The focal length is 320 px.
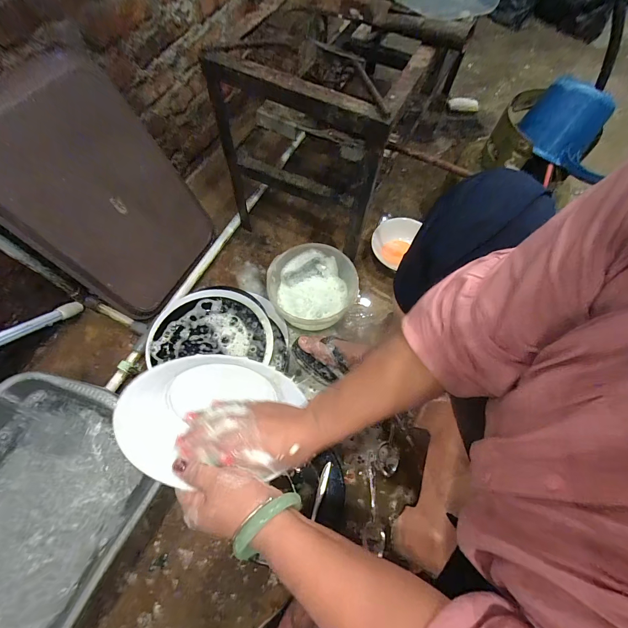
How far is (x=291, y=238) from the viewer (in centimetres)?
85.4

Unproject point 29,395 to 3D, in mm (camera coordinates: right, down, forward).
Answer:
(-481, 139, 537)

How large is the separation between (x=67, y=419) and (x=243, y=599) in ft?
1.391

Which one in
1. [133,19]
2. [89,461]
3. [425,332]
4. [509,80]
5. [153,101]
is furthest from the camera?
[509,80]

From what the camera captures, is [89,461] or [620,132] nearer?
[89,461]

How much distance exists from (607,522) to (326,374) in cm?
49.7

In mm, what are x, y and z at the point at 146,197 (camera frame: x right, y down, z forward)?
(-351, -244, 664)

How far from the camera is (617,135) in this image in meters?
1.080

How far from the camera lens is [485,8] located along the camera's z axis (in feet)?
1.567

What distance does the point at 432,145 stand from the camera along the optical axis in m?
1.028

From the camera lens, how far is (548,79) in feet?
3.510

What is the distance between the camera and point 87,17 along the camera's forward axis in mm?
521

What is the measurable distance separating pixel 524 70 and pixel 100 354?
147.6cm

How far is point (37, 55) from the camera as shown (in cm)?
47.9

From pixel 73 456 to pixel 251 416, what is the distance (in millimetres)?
400

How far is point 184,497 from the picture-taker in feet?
1.015

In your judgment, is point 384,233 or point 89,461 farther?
point 384,233

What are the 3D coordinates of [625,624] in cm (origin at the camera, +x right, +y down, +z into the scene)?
(13.4, 13.3, 13.6)

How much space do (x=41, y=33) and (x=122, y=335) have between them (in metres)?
0.521

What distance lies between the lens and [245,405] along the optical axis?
36.9cm

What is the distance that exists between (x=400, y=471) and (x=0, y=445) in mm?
688

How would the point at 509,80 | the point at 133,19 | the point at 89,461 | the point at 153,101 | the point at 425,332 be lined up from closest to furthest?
the point at 425,332 < the point at 89,461 < the point at 133,19 < the point at 153,101 < the point at 509,80

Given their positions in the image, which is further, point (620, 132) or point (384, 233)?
point (620, 132)
